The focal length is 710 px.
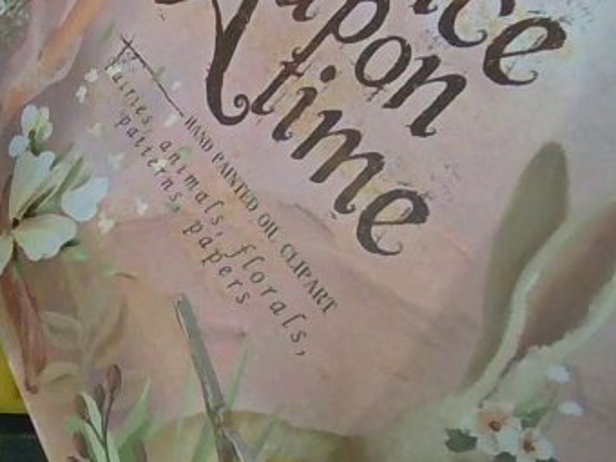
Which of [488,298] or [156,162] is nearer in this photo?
[488,298]

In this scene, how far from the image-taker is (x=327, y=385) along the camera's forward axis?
0.101 meters

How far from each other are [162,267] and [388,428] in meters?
0.043

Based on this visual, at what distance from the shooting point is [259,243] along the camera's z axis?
0.106 metres

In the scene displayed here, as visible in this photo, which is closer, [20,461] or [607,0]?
[607,0]

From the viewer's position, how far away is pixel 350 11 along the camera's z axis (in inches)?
4.68

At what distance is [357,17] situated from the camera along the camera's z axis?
11.8 cm

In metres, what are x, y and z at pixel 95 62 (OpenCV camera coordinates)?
(-0.041, -0.032, 0.133)

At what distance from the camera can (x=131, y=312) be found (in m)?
0.115

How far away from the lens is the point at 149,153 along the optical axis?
0.397 ft

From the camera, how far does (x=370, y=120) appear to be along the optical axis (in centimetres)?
11.3

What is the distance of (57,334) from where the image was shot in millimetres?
123

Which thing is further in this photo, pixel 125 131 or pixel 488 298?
pixel 125 131

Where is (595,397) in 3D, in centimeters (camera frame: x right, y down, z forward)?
(3.6, 2.1, 9.2)

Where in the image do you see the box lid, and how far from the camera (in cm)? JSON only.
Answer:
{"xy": [477, 165], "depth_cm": 10.4}

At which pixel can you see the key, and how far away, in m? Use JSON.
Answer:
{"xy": [211, 377], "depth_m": 0.105}

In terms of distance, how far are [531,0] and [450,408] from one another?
0.059 meters

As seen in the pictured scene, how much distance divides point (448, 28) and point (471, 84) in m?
0.010

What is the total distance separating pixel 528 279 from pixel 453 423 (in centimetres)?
2.2
